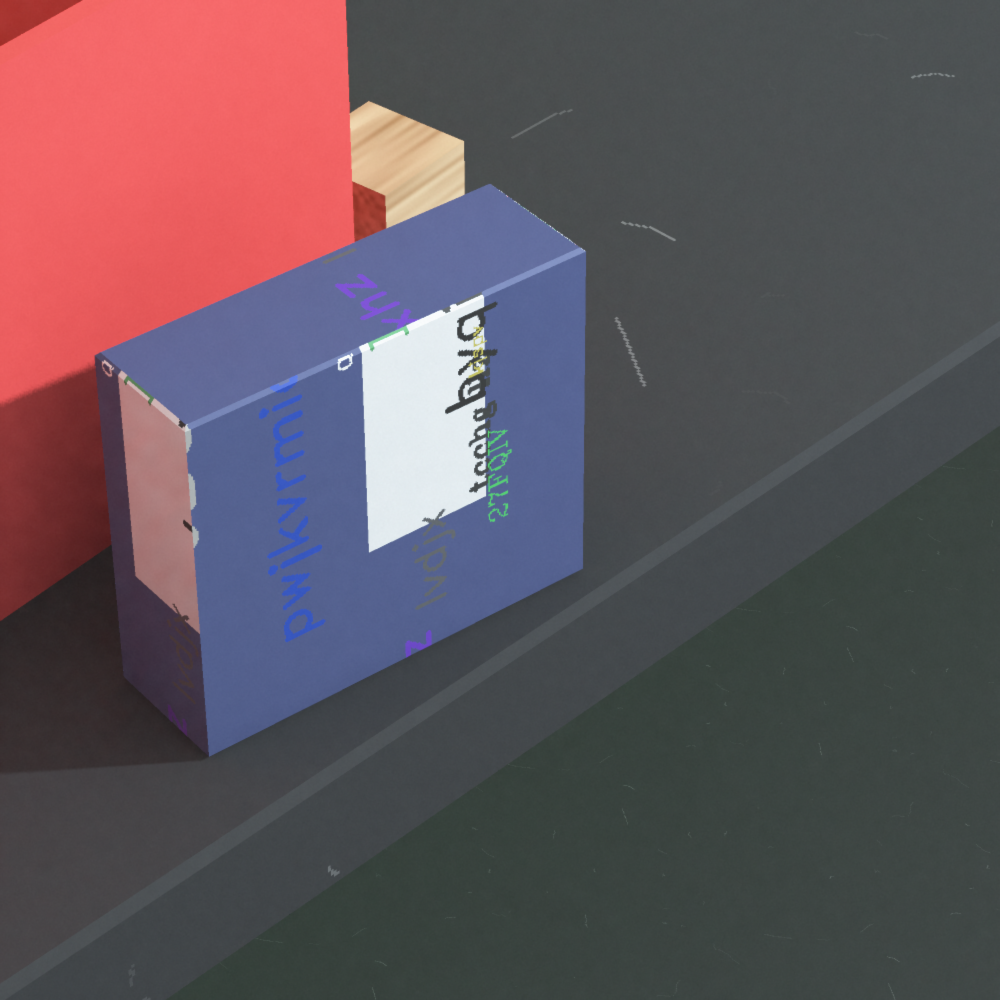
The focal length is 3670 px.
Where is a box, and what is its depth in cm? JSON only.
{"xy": [345, 463], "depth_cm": 67.2}
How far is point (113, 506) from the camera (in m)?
0.679
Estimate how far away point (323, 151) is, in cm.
74.3
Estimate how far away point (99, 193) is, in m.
0.692
